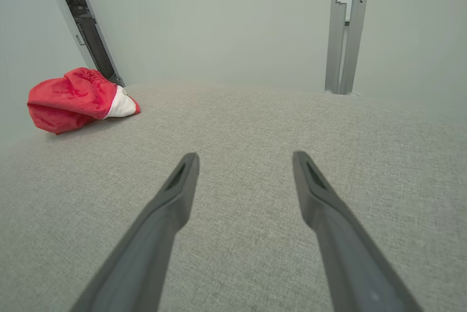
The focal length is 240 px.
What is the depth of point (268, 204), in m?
0.213
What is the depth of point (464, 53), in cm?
49.3
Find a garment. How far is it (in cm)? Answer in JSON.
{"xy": [75, 98], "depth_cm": 36.9}
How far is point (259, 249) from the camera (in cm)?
18.1
